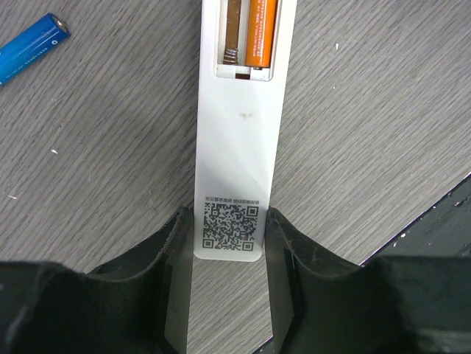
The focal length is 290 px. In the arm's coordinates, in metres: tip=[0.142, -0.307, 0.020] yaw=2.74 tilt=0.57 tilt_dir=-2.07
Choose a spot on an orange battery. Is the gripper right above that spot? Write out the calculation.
Orange battery: pixel (262, 12)
Spot straight below the gripper: (229, 214)
Offset right in the picture ≈ 0.013 m
Offset up in the picture ≈ 0.090 m
Picture right, in the arm's axes = (cos(yaw), sin(yaw)) = (cos(2.74), sin(2.74)) = (-0.920, 0.391)
Picture up, in the arm's axes = (-sin(yaw), cos(yaw)) = (-0.391, -0.920)
Move = offset right * picture right + offset up * picture up = 0.013 * (-0.920, 0.391) + 0.090 * (-0.391, -0.920) = (-0.047, -0.078) m
Goal = tip + move = (0.142, -0.307) + (-0.047, -0.078) = (0.095, -0.385) m
Distance to move = sqrt((-0.047)^2 + (-0.078)^2) = 0.091 m
Lined up (within 0.02 m)? 0.091 >= 0.02, so no
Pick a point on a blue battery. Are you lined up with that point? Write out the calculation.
Blue battery: pixel (49, 31)
Spot straight below the gripper: (229, 214)
Offset right in the picture ≈ -0.072 m
Offset up in the picture ≈ 0.085 m
Picture right, in the arm's axes = (cos(yaw), sin(yaw)) = (cos(2.74), sin(2.74)) = (-0.920, 0.391)
Picture up, in the arm's axes = (-sin(yaw), cos(yaw)) = (-0.391, -0.920)
Move = offset right * picture right + offset up * picture up = -0.072 * (-0.920, 0.391) + 0.085 * (-0.391, -0.920) = (0.033, -0.106) m
Goal = tip + move = (0.142, -0.307) + (0.033, -0.106) = (0.175, -0.413) m
Distance to move = sqrt(0.033^2 + (-0.106)^2) = 0.111 m
Lined up (within 0.02 m)? 0.111 >= 0.02, so no
